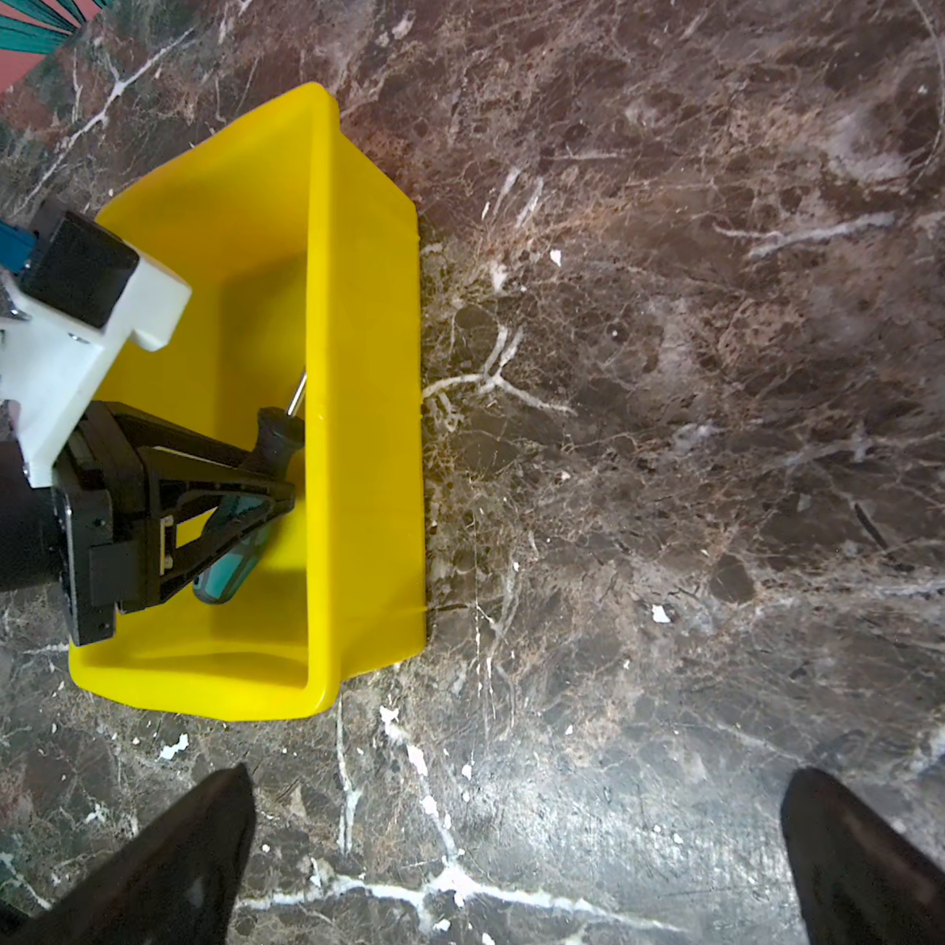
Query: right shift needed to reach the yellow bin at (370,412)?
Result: No
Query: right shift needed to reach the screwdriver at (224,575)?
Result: No
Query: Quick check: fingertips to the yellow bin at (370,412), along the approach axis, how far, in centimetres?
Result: 15.0 cm forward.
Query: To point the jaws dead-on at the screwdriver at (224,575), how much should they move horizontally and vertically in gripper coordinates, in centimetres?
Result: Move 14.8 cm left and 7.2 cm down.
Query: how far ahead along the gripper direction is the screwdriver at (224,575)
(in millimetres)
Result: Roughly 160 mm ahead of the tips.
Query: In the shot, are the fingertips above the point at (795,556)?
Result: No.
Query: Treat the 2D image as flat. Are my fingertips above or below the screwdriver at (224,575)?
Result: In the 2D image, the fingertips are below the screwdriver at (224,575).
